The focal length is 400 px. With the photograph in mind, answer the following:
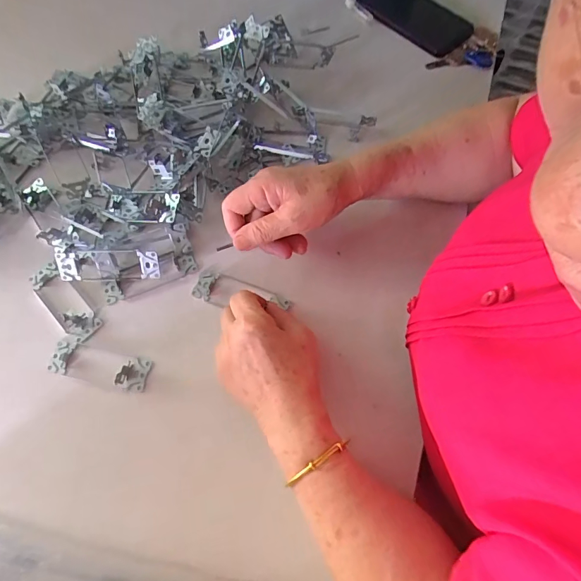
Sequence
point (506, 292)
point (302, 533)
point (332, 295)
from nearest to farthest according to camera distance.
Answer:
point (506, 292), point (302, 533), point (332, 295)

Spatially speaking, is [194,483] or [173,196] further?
[173,196]

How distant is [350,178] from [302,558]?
0.35 meters

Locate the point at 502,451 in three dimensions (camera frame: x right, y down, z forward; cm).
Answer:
(11.8, 9.0, 22.6)

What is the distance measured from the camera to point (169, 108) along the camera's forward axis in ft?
1.63

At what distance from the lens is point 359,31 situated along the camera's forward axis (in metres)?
0.58

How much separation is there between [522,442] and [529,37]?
97.0cm

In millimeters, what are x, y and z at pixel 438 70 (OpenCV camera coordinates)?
(204, -302, 554)

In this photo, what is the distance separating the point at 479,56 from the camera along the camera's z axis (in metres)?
0.56

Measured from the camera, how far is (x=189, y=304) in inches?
17.55

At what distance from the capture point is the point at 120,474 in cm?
37.5

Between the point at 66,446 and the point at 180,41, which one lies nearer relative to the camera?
the point at 66,446

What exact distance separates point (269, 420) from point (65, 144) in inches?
17.62

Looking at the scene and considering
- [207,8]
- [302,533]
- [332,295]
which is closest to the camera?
[302,533]

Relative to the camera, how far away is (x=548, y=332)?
235mm

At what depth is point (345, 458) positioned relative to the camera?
1.052 ft

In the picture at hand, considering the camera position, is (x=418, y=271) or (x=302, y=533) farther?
(x=418, y=271)

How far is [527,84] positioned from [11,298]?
1.00 meters

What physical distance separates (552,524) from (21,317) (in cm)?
51.0

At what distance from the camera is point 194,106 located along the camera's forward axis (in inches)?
20.41

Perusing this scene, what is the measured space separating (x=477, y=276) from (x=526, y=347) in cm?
7.8

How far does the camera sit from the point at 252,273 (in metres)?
0.46

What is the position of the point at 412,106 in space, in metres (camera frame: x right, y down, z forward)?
(0.164, -0.248, 0.544)
